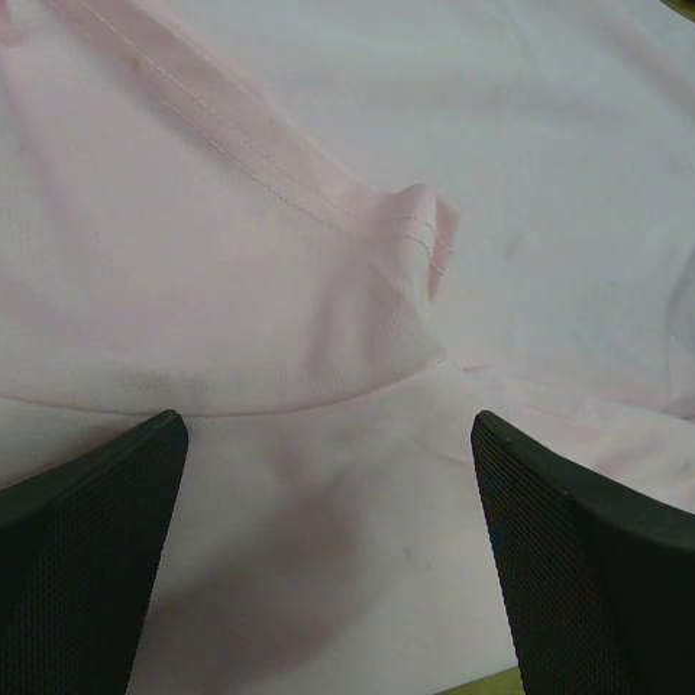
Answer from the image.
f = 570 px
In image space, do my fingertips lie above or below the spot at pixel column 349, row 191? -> Below.
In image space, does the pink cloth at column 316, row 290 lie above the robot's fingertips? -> Yes.
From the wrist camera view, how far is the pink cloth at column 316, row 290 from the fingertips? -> 4.9 cm.
